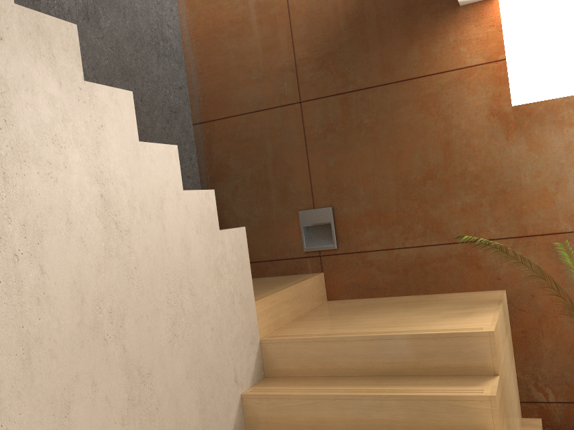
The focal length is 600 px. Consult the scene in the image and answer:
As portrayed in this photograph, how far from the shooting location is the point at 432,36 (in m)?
3.42

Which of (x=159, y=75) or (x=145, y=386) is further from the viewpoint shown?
(x=159, y=75)

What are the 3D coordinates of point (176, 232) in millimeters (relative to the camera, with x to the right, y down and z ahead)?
(-423, 67, 2282)

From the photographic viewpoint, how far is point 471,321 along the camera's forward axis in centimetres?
265

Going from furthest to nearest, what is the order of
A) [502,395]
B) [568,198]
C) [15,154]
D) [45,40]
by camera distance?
[568,198] > [502,395] > [45,40] > [15,154]

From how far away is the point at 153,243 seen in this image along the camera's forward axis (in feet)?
7.01

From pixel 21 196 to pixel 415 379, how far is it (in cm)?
171

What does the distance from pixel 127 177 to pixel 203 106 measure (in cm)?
206

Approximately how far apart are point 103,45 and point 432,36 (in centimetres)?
184

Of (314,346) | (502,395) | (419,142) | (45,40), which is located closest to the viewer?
(45,40)

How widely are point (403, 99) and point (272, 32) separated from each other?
3.14ft

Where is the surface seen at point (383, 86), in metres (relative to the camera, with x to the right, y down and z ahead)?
(0.57, -0.76, 3.54)

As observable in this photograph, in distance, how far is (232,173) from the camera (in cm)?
395

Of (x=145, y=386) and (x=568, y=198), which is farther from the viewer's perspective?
(x=568, y=198)

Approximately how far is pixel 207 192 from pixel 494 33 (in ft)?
6.17

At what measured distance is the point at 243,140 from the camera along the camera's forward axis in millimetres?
3913

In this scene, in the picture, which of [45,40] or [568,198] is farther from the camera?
[568,198]

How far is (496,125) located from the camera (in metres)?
3.32

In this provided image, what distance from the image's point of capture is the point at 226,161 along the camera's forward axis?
397 centimetres

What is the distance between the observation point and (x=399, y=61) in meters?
3.50

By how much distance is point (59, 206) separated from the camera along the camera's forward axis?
1733 millimetres

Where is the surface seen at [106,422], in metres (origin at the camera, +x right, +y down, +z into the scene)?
(-0.55, 0.63, 1.81)

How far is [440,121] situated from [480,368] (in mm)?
1522
